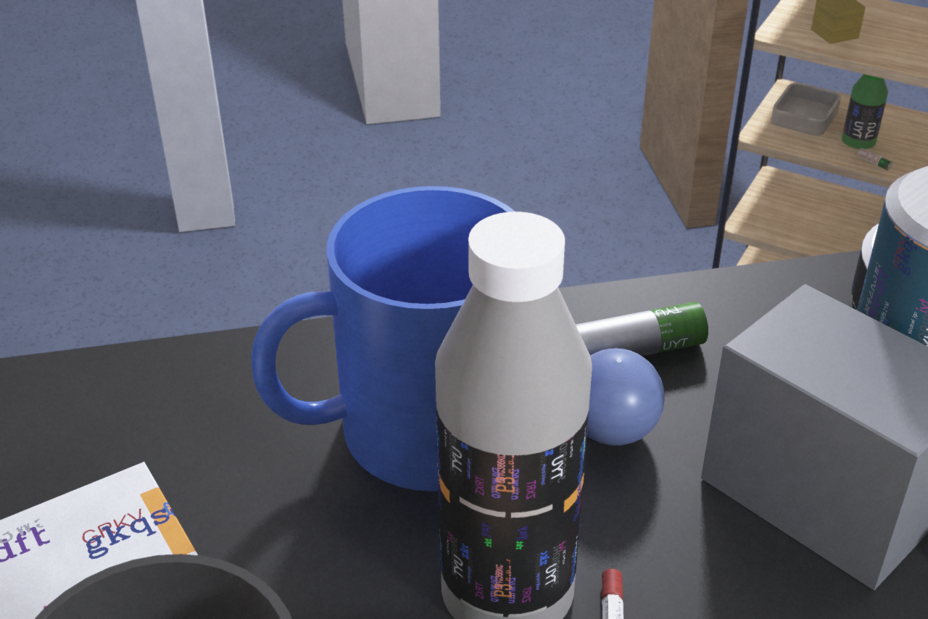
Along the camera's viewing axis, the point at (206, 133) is 213.2 centimeters out.
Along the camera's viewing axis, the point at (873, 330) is 49.4 centimeters out.
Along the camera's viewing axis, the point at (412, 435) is 51.2 centimeters out.
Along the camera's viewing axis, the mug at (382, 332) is 48.1 centimeters out.
